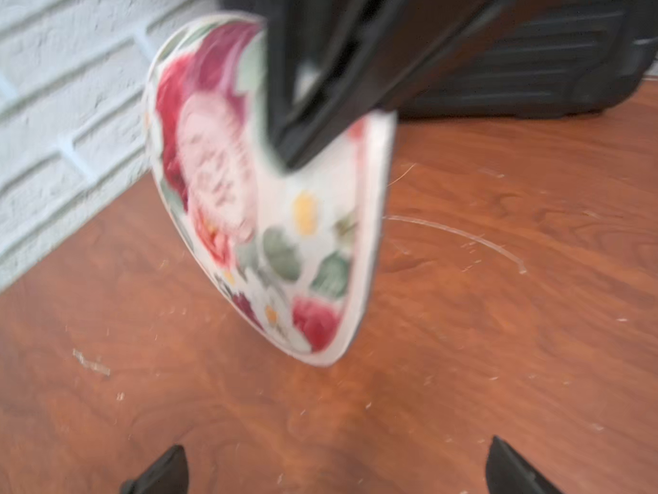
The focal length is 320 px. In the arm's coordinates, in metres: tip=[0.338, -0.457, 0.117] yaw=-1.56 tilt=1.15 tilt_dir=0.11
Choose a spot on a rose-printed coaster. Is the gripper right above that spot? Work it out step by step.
Rose-printed coaster: at (278, 232)
Going straight down, the gripper lands at: (382, 490)
Offset right in the image ≈ -0.015 m
Offset up in the image ≈ 0.059 m
Image right, in the arm's axes = (cos(yaw), sin(yaw)) = (cos(-1.56), sin(-1.56)) = (0.011, -1.000)
Image up, in the arm's axes = (-sin(yaw), cos(yaw)) = (1.000, 0.011)
Move = offset right × image right + offset up × image up = -0.015 × (0.011, -1.000) + 0.059 × (1.000, 0.011) = (0.059, 0.016) m
New position = tip + move = (0.338, -0.457) + (0.059, 0.016) = (0.397, -0.441) m
Length of the move = √(0.059² + 0.016²) = 0.061 m
Lined up (within 0.02 m)? 0.061 ≥ 0.02, so no
